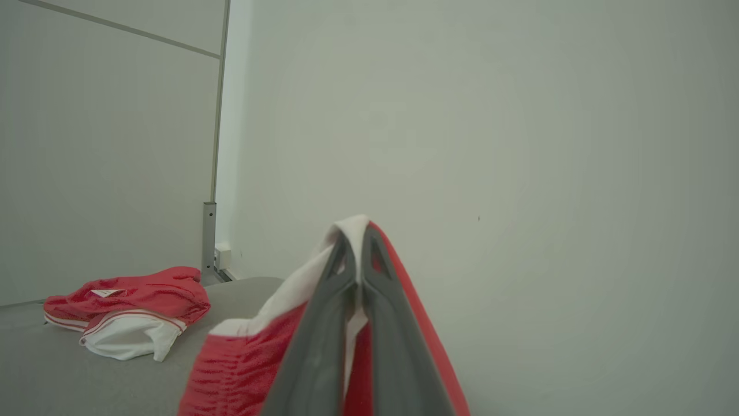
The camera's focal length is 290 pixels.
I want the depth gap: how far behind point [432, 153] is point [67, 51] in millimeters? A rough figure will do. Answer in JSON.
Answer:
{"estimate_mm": 121}
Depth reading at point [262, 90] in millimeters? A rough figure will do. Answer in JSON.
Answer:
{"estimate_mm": 994}
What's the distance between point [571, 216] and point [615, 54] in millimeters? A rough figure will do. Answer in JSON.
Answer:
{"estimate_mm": 244}
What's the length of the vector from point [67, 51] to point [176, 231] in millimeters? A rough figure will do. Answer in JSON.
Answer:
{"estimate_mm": 594}
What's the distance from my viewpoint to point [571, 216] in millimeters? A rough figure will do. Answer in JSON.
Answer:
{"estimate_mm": 433}
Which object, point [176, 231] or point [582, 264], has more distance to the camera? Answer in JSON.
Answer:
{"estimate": "point [176, 231]"}
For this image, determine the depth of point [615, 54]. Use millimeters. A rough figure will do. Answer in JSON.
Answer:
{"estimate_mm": 392}
